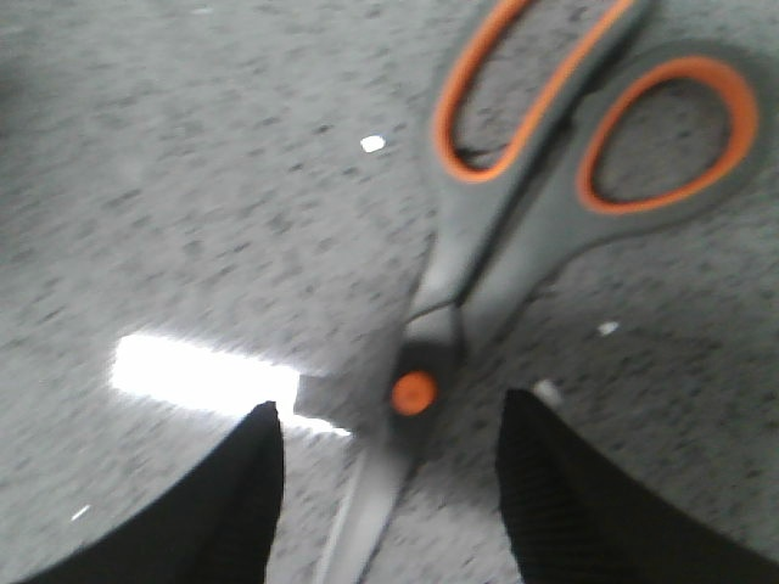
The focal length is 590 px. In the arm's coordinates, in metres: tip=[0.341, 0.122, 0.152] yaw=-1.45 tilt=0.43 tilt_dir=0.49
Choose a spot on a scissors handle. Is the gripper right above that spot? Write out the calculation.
Scissors handle: pixel (569, 218)
Going straight down, the gripper lands at: (419, 406)
Offset right in the image ≈ 0.039 m
Offset up in the image ≈ 0.047 m
Image right, in the arm's axes = (cos(yaw), sin(yaw)) = (cos(-1.45), sin(-1.45)) = (0.121, -0.993)
Image up, in the arm's axes = (-sin(yaw), cos(yaw)) = (0.993, 0.121)
Move = offset right × image right + offset up × image up = 0.039 × (0.121, -0.993) + 0.047 × (0.993, 0.121) = (0.051, -0.033) m
New position = tip + move = (0.341, 0.122) + (0.051, -0.033) = (0.392, 0.089) m
Length of the move = √(0.051² + (-0.033)²) = 0.061 m
Lined up (within 0.02 m)? 0.061 ≥ 0.02, so no
